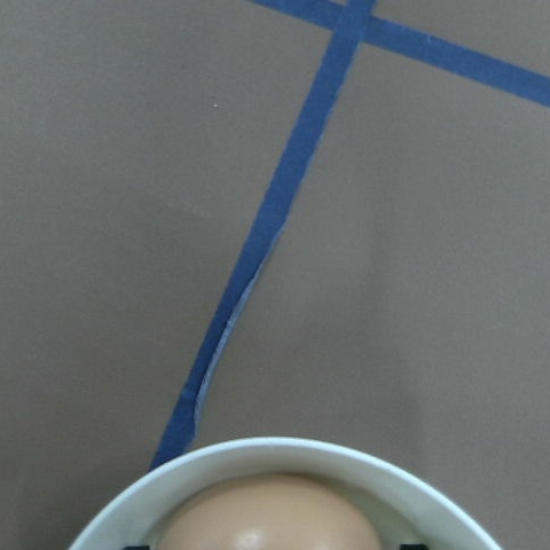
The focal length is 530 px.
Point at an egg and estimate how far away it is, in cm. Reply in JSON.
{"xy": [270, 510], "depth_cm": 13.9}
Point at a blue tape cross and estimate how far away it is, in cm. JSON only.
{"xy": [352, 23], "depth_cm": 18.6}
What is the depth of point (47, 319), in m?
0.18
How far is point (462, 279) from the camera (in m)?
0.17
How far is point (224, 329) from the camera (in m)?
0.17
